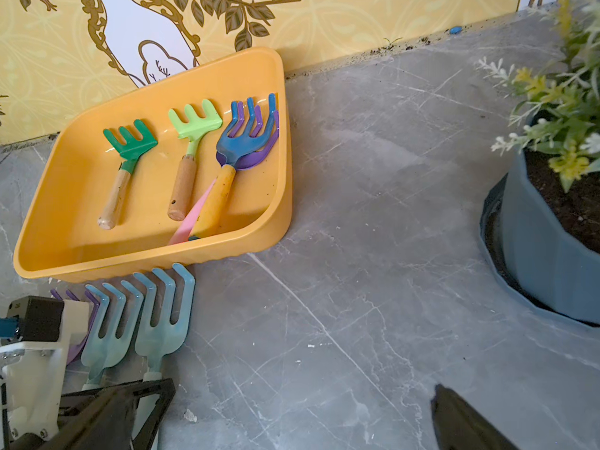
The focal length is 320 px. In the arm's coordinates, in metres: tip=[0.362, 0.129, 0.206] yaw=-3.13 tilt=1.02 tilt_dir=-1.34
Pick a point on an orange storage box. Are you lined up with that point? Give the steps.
Orange storage box: at (64, 249)
Where the gripper would land if it went straight down: (354, 414)
Offset right in the picture ≈ -0.367 m
Offset up in the picture ≈ 0.184 m
Picture right, in the arm's axes = (cos(yaw), sin(yaw)) = (cos(-3.13), sin(-3.13)) = (-1.000, -0.012)
Picture up, in the arm's axes = (-sin(yaw), cos(yaw)) = (0.012, -1.000)
Move = offset right × picture right + offset up × picture up = -0.367 × (-1.000, -0.012) + 0.184 × (0.012, -1.000) = (0.369, -0.180) m
Goal = tip + move = (0.362, 0.129) + (0.369, -0.180) = (0.731, -0.051) m
Length of the move = √(0.369² + (-0.180)²) = 0.411 m
Lined up (within 0.02 m)? 0.411 ≥ 0.02, so no
